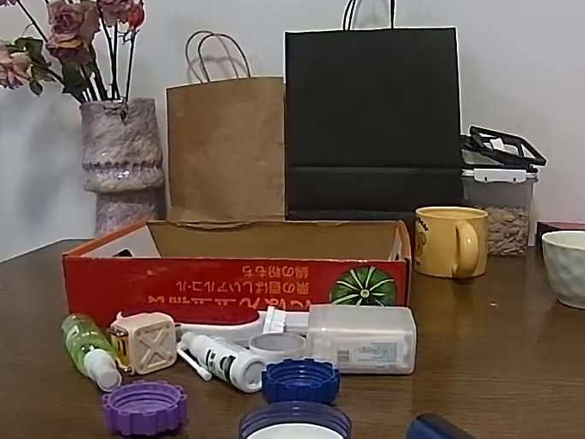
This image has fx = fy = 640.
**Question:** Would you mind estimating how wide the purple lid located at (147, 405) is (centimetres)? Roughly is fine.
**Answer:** 5 cm

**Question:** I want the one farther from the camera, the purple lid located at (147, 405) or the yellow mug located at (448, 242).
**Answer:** The yellow mug

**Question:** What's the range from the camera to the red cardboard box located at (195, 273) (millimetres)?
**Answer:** 587 mm

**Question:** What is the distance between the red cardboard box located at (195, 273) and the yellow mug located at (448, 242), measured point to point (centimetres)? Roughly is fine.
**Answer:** 34 cm

